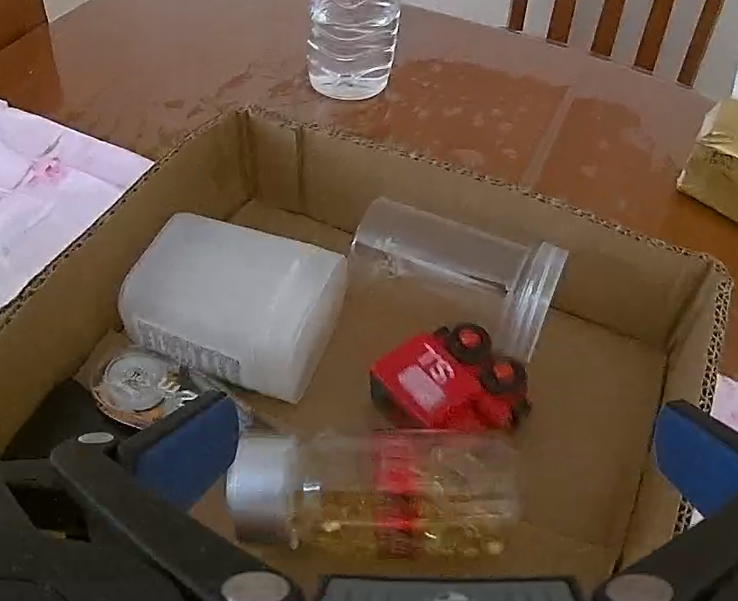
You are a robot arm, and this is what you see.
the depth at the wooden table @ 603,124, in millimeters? 441 millimeters
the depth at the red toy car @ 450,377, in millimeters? 250 millimeters
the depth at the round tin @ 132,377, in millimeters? 256 millimeters
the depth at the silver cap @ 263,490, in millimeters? 201 millimeters
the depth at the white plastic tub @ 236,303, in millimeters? 257 millimeters
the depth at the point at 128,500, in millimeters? 76 millimeters
